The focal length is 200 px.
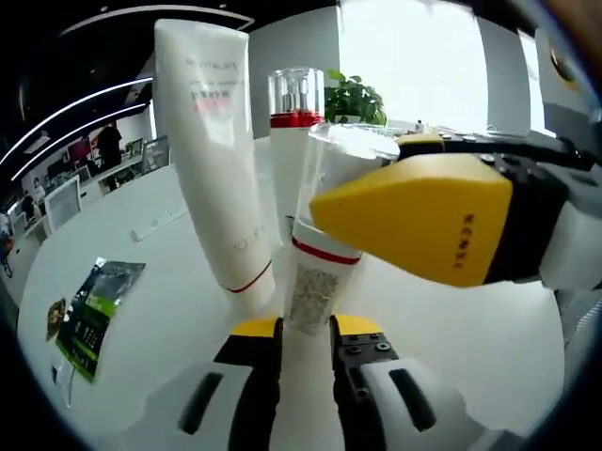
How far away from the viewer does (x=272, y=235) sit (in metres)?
0.222

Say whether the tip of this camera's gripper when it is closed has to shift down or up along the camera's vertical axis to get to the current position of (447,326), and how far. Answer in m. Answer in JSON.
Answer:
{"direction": "down", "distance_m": 0.027}

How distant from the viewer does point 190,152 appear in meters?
0.069

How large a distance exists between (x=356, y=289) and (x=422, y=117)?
2385 millimetres

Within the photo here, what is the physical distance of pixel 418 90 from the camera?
1.557m

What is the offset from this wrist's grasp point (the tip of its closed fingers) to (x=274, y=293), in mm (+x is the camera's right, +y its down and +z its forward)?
(-22, 4, 28)

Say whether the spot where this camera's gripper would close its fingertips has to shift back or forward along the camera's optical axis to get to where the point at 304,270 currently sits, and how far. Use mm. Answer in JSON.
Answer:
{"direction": "back", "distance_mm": 51}

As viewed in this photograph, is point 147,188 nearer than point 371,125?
Yes

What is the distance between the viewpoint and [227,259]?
104mm

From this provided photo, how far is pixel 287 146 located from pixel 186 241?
0.561ft

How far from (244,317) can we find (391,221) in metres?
0.132

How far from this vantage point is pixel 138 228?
0.807 feet

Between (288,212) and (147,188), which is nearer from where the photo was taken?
(288,212)

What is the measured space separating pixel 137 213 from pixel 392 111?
8.023ft

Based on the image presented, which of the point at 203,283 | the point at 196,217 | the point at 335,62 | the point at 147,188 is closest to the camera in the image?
the point at 196,217

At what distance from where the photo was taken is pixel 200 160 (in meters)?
0.073

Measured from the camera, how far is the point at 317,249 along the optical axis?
6.7 cm

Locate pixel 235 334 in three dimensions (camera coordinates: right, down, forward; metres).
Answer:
(-0.033, 0.053, 0.082)

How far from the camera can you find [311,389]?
8.7 centimetres

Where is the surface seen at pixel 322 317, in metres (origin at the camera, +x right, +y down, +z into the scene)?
(0.009, 0.045, 0.091)

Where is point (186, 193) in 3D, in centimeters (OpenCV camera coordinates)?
(-5.5, -1.5, 8.0)

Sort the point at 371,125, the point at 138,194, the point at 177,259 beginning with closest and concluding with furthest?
1. the point at 177,259
2. the point at 138,194
3. the point at 371,125

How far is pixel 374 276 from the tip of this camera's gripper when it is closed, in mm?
75

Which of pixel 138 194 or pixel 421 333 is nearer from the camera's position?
pixel 421 333

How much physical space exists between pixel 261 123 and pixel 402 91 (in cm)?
197.5

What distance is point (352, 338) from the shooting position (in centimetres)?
7.8

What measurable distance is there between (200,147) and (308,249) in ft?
0.200
